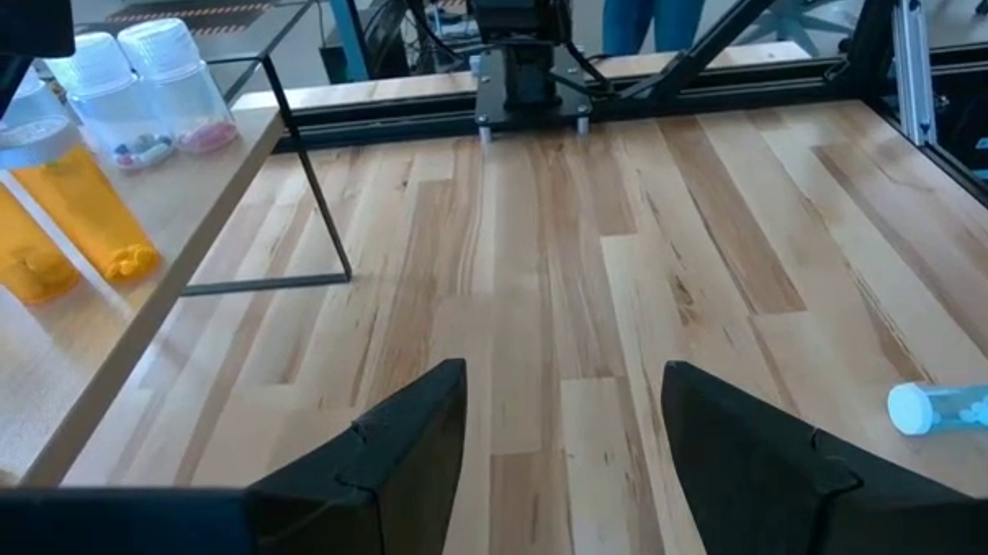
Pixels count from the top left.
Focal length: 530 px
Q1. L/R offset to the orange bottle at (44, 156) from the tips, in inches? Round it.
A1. Looks like 7 in left.

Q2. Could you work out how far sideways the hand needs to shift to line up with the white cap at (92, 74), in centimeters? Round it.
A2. Probably 22 cm left.

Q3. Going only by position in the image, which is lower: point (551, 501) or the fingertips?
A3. Point (551, 501) is lower in the image.

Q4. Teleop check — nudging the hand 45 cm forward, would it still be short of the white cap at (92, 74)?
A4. nope

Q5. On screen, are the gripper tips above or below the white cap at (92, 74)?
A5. The gripper tips appear below the white cap at (92, 74) in the photo.

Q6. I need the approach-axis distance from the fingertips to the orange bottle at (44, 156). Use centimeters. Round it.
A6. Still 9 cm.

